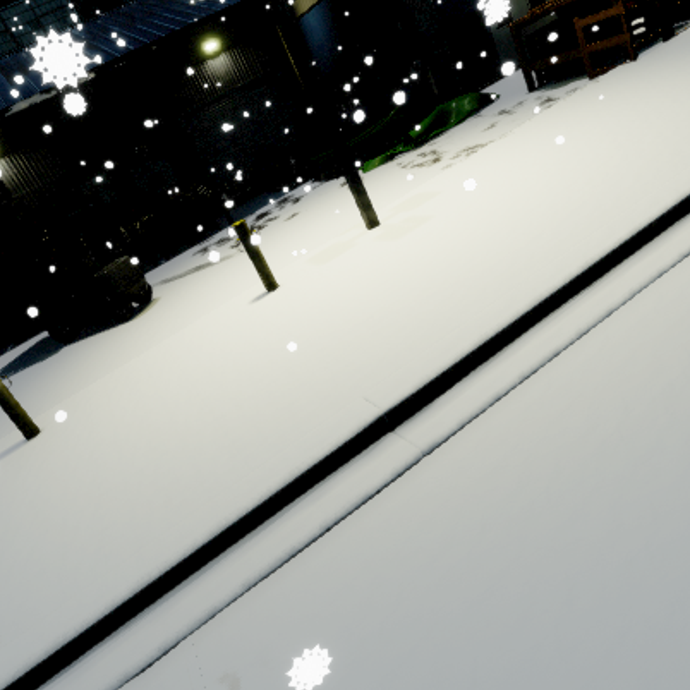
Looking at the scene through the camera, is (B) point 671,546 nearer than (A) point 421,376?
Yes

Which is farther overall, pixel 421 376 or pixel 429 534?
pixel 421 376

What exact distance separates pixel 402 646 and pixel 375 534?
826 mm

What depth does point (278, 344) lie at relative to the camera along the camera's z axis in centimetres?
651

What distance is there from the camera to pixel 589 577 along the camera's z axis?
9.54ft

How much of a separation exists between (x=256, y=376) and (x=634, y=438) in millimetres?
3666

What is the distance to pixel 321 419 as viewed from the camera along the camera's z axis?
15.4 feet

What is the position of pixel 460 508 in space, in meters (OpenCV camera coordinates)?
(0.72, 1.04, 3.63)

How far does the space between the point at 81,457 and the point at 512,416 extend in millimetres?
4718

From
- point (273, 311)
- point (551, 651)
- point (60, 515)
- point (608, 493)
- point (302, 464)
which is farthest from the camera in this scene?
point (273, 311)

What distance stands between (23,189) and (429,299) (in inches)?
764

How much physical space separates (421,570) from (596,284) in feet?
10.3

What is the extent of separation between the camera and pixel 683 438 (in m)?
3.42

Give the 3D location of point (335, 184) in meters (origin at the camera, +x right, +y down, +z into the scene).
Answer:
(-0.31, -4.51, 15.25)

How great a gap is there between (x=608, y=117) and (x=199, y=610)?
9013 mm

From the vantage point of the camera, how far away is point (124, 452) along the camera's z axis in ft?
18.9

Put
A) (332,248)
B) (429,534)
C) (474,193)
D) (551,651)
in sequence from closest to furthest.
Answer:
1. (551,651)
2. (429,534)
3. (474,193)
4. (332,248)

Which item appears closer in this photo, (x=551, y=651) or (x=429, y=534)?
(x=551, y=651)

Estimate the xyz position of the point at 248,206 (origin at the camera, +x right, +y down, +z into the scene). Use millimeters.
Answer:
(-3493, -4916, 19088)

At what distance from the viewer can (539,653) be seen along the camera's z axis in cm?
269

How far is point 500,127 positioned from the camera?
12.3 metres

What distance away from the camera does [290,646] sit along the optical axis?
3.24 m

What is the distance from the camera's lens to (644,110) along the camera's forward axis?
8343 mm
